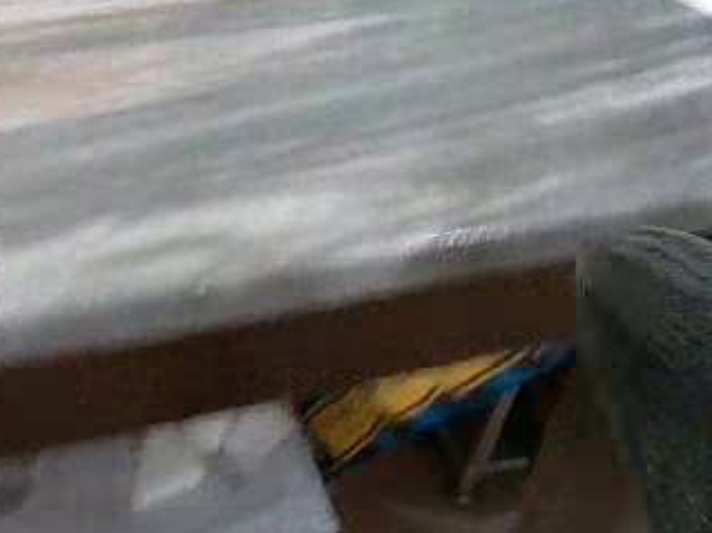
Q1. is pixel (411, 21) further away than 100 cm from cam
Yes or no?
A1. No.

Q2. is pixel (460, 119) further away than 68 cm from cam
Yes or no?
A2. No.

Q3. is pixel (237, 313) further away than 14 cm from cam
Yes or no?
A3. Yes.

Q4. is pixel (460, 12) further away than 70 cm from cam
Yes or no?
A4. No.

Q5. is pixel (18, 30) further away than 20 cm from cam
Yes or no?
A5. Yes.

